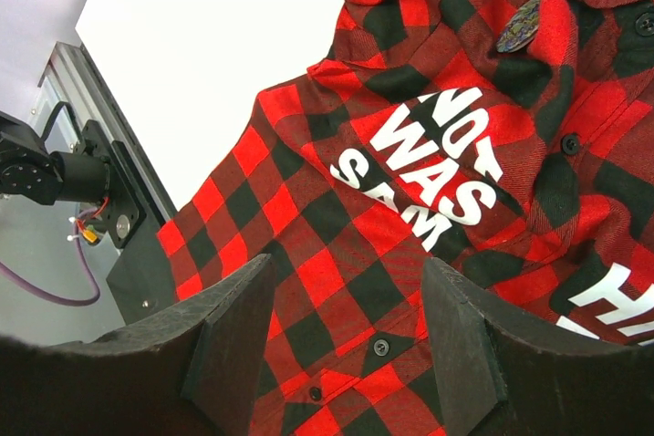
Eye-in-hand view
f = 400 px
**Looking at this photo's reflection in a mirror, which side of the picture is the pin near (520,30) on, left or right? Format: JSON**
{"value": "left"}

**If the button near (648,23) were nudged slightly to the left in the image, would the gap between it and the pin near (520,30) in the photo shrink? Format: JSON**
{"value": "yes"}

